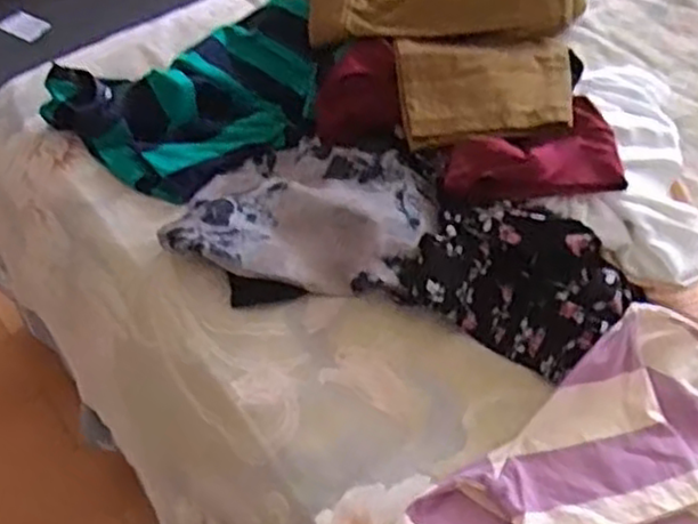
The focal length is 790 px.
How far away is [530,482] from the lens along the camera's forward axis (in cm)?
59.2

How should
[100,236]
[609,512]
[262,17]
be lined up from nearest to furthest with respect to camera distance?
[609,512]
[100,236]
[262,17]

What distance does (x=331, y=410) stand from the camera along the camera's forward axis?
2.113ft

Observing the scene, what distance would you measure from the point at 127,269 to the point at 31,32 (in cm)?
142.3

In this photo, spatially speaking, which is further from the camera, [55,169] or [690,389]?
[55,169]

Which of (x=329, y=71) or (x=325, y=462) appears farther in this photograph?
(x=329, y=71)

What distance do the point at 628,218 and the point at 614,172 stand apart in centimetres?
4.2

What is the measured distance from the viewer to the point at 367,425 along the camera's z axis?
2.084 feet

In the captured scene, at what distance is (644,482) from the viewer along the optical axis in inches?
23.60

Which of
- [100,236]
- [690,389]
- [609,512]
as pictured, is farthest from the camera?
[100,236]

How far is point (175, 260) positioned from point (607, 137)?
42.1cm

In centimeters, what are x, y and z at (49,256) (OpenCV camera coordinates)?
(-32.7, -0.6, 84.5)

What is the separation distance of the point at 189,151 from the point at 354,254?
24.9 centimetres

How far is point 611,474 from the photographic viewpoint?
603mm

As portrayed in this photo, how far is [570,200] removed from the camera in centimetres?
71.9

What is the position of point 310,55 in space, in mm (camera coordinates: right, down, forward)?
(-46, -246, 948)

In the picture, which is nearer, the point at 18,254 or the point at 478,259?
the point at 478,259

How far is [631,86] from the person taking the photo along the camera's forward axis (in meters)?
0.849

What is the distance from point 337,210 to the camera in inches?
29.75

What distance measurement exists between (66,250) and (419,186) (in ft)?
1.240

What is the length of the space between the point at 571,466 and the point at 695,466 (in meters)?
0.088

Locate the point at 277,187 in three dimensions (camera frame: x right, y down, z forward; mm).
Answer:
(-71, -74, 789)

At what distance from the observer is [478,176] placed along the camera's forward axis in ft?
2.437
